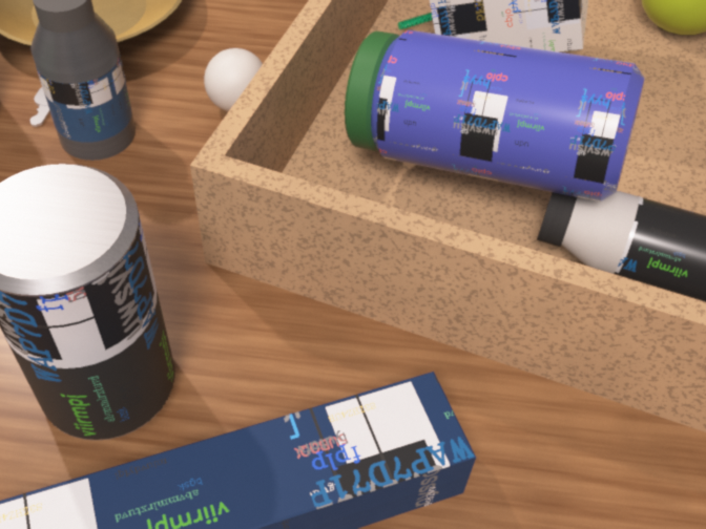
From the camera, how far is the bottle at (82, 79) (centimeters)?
45.5 centimeters
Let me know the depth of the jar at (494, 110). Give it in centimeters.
40.6 centimeters
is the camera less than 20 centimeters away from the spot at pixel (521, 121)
No
